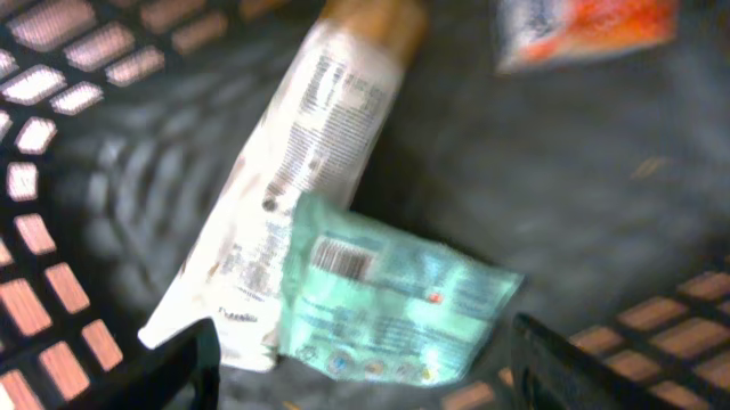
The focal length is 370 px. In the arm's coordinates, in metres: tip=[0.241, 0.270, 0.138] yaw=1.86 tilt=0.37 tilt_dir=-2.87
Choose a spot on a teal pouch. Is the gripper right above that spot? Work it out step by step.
Teal pouch: pixel (394, 302)
Where the gripper would land: (363, 268)
Offset right in the picture ≈ 0.015 m
Offset up in the picture ≈ -0.019 m
Picture right, in the arm's axes = (cos(yaw), sin(yaw)) = (cos(1.86), sin(1.86)) = (-0.285, 0.958)
Picture up, in the arm's axes = (-sin(yaw), cos(yaw)) = (-0.958, -0.285)
Move = offset right · picture right + offset up · picture up = 0.015 · (-0.285, 0.958) + (-0.019) · (-0.958, -0.285) = (0.014, 0.020) m
Goal = tip + move = (0.241, 0.270) + (0.014, 0.020) = (0.255, 0.290) m
Length of the move = √(0.014² + 0.020²) = 0.024 m
Lined up (within 0.02 m)? 0.024 ≥ 0.02, so no
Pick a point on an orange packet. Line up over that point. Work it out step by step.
Orange packet: pixel (556, 30)
Where the gripper would land: (363, 268)
Offset right in the picture ≈ 0.094 m
Offset up in the picture ≈ 0.112 m
Picture right, in the arm's axes = (cos(yaw), sin(yaw)) = (cos(1.86), sin(1.86)) = (-0.285, 0.958)
Picture up, in the arm's axes = (-sin(yaw), cos(yaw)) = (-0.958, -0.285)
Move = offset right · picture right + offset up · picture up = 0.094 · (-0.285, 0.958) + 0.112 · (-0.958, -0.285) = (-0.134, 0.058) m
Goal = tip + move = (0.241, 0.270) + (-0.134, 0.058) = (0.107, 0.328) m
Length of the move = √((-0.134)² + 0.058²) = 0.146 m
Lined up before the move (within 0.02 m)? 0.146 ≥ 0.02, so no
